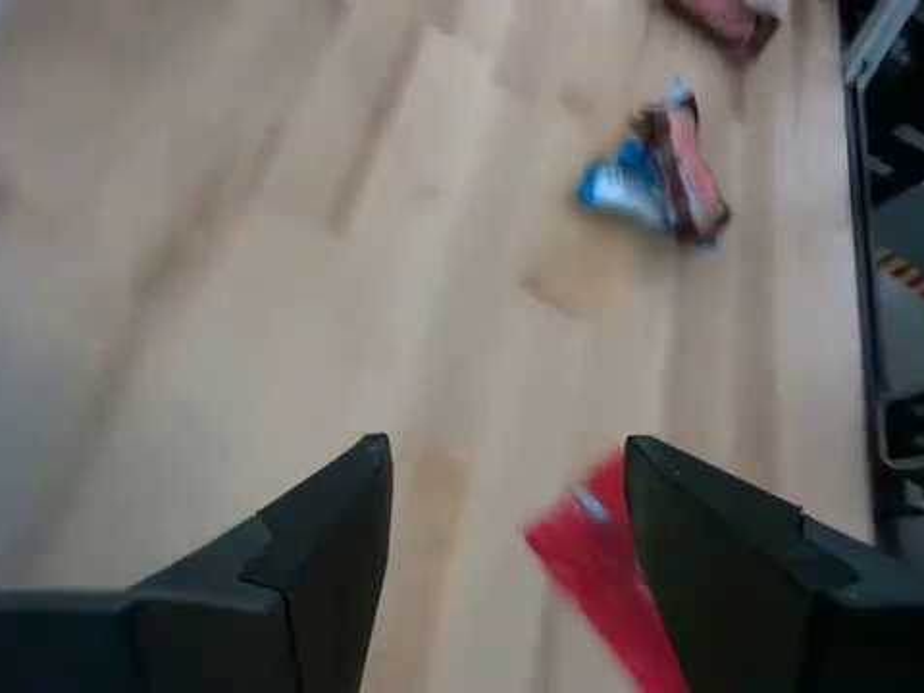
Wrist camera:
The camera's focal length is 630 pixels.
(1) Say the move that gets the fingers lined up with the red packet at (578, 538).
Solution: right 4.3 cm, down 11.0 cm
(2) What advance is still needed to bring the fingertips level with the red packet at (578, 538)?
Solution: approximately 12.7 cm
